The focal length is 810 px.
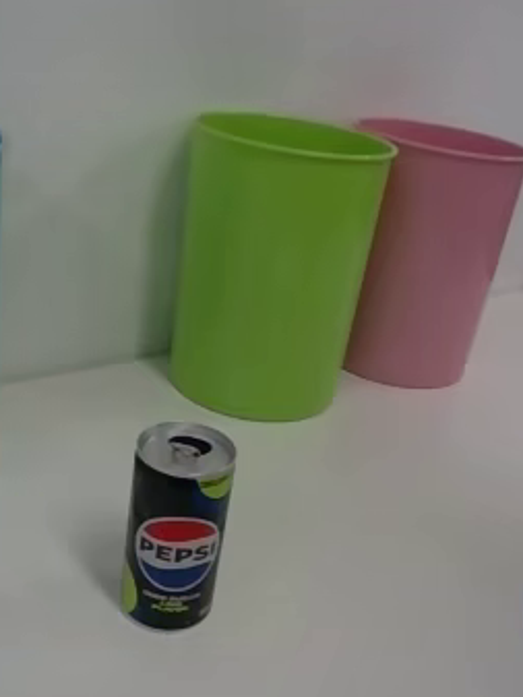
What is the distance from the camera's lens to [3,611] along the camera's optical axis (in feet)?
1.41

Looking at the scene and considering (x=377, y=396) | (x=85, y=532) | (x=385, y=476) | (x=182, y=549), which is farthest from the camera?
(x=377, y=396)

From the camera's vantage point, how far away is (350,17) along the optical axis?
2.351 ft

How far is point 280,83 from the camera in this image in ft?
2.30

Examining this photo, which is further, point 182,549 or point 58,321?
point 58,321

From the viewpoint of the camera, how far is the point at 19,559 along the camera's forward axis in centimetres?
47.1

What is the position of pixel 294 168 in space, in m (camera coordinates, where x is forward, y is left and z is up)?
(0.580, -0.023, 0.127)

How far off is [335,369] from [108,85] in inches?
11.42

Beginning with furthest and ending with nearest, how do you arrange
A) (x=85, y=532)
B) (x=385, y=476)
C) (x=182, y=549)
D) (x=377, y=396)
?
(x=377, y=396) > (x=385, y=476) > (x=85, y=532) > (x=182, y=549)

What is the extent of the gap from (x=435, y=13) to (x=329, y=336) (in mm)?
342

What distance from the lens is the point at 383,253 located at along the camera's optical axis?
72.1 centimetres

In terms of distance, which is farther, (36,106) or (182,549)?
(36,106)

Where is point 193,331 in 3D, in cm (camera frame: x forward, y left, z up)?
(66.4, 5.6, 1.3)

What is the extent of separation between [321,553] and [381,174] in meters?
0.28

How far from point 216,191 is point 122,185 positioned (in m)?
0.09

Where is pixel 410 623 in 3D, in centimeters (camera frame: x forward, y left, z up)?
(46.6, -8.5, -15.8)

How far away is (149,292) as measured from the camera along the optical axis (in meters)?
0.71

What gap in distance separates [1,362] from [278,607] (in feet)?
1.06

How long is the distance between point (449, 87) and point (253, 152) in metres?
0.34

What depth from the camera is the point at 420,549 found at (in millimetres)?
538

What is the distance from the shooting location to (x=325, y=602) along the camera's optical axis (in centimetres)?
47.5

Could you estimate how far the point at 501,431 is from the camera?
716 millimetres

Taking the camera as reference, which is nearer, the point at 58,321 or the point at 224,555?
the point at 224,555
